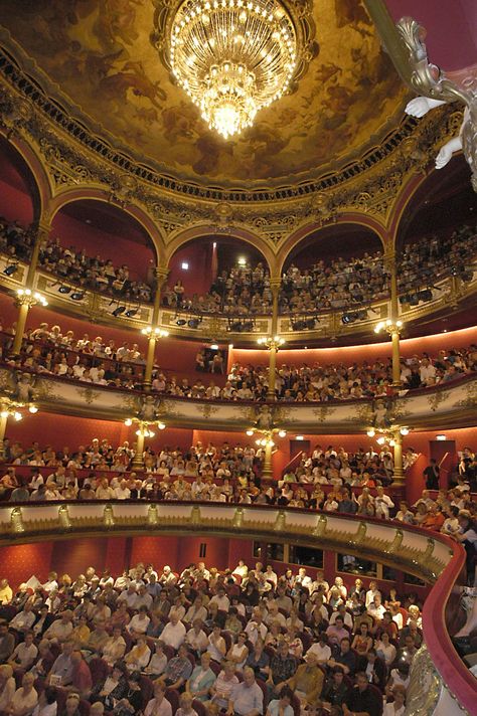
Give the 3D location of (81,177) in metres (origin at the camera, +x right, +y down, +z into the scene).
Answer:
(-5.56, -6.38, 16.23)

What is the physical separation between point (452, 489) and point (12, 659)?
31.6 ft

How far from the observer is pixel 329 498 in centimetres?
1257

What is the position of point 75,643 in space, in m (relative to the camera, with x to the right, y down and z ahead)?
(-2.41, 4.23, 6.81)

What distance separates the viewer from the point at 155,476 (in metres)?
14.9

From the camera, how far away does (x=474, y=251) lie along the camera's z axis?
12.5 meters

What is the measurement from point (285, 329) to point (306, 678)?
42.8 feet

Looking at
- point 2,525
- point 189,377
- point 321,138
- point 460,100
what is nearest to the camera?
point 460,100

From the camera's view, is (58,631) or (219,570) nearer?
(58,631)

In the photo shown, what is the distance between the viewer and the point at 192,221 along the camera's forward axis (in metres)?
18.7

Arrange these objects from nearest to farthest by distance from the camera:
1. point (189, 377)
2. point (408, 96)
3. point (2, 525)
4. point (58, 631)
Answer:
point (58, 631) < point (2, 525) < point (408, 96) < point (189, 377)

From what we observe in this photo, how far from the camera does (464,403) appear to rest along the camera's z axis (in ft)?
36.6

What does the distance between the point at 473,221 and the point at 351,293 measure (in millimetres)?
4890

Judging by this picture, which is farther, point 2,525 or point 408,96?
point 408,96

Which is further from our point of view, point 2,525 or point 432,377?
point 432,377

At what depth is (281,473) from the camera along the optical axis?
17641 millimetres

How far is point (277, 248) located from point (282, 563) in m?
11.6

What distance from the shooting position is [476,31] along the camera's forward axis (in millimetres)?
2018

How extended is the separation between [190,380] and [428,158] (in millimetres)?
11787

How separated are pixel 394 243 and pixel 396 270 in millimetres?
893

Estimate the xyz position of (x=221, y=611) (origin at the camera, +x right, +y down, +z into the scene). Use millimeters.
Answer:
(-306, 4686, 8477)

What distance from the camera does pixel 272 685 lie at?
20.2 ft

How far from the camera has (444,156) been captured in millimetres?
2338
